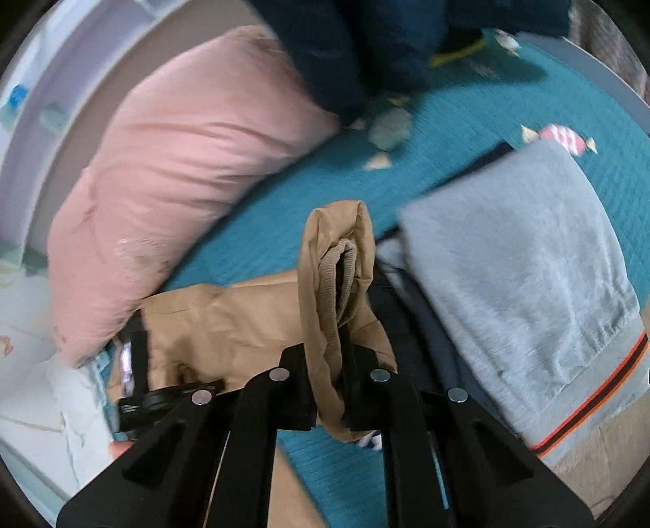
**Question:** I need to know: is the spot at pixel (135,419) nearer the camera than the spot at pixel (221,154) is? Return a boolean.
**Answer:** True

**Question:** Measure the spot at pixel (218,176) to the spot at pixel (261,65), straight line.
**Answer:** 6.6 in

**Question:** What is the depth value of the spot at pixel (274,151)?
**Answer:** 12.2 in

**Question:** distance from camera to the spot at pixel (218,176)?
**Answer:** 12.0 in

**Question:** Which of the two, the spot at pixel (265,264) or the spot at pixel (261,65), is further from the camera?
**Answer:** The spot at pixel (265,264)

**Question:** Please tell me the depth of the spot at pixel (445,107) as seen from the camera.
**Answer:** 13.5 in

